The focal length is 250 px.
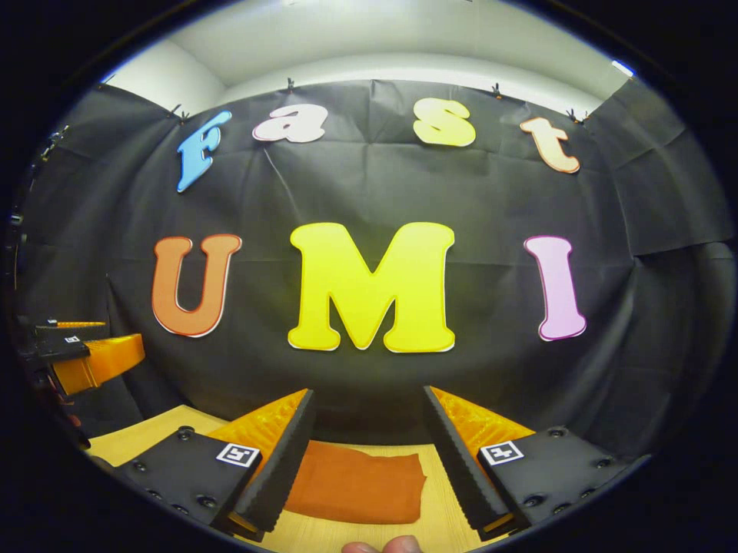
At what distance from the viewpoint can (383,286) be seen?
0.52 m

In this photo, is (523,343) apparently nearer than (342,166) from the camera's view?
Yes

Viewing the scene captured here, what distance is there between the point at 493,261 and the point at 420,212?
22.2 centimetres

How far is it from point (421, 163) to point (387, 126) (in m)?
0.19

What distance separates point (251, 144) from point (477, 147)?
0.70 m

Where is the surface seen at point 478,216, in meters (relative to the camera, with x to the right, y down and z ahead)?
(0.279, -0.174, 0.572)

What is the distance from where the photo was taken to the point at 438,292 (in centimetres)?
51.4

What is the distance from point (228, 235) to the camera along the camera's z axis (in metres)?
0.54

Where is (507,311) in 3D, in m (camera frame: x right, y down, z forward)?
(0.329, 0.092, 0.515)

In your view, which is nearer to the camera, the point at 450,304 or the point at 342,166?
the point at 450,304

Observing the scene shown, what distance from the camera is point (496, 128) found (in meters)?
0.66

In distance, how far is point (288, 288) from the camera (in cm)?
53.1

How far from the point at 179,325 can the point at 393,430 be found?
0.64 metres

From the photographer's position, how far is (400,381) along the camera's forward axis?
49.3 centimetres

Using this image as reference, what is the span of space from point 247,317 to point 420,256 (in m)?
0.42

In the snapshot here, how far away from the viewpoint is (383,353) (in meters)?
0.50

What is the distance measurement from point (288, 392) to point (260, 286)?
11.55 inches

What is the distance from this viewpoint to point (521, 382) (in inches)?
19.84

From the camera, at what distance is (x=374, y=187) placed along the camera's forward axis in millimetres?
584

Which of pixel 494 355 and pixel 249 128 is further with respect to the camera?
pixel 249 128

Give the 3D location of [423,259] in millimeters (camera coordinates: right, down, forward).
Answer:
(119, -43, 525)
